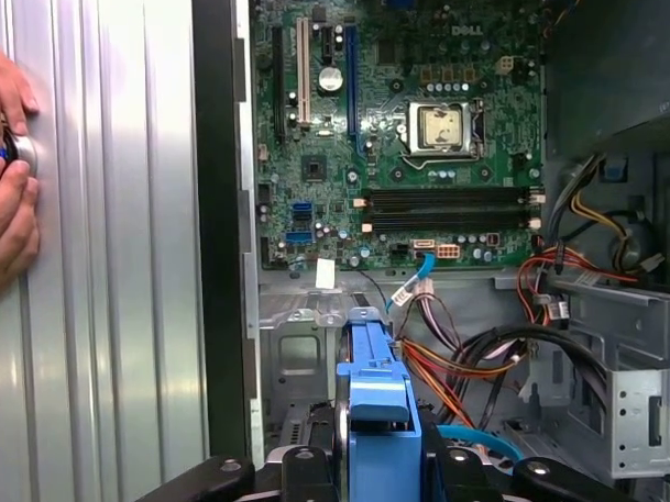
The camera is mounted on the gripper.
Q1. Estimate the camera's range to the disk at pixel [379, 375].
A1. Close to 14.6 cm.

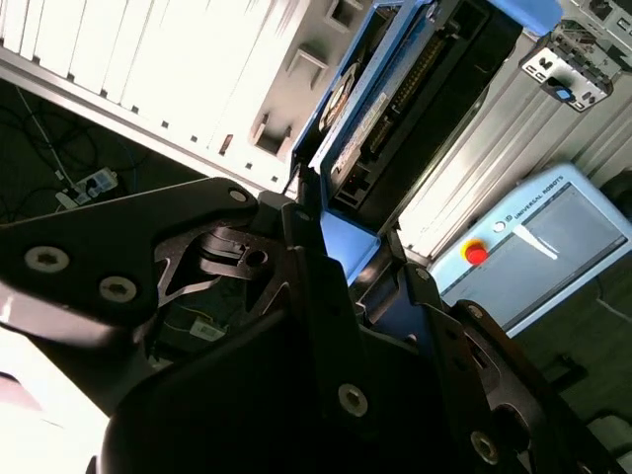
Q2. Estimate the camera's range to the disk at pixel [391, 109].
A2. Close to 12.3 cm.

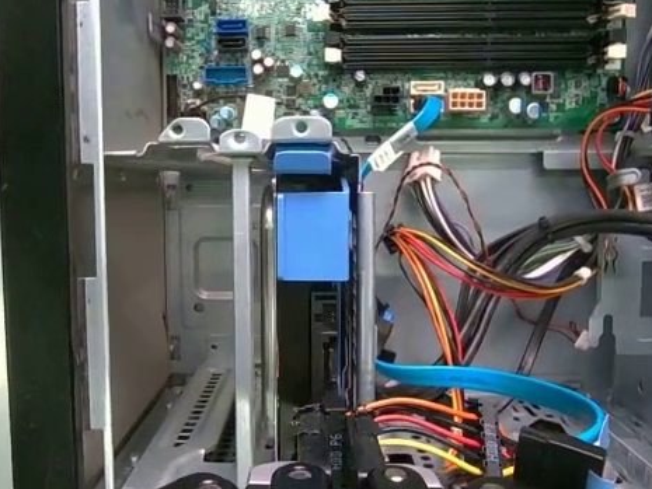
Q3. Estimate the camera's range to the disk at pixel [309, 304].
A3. Close to 17.0 cm.

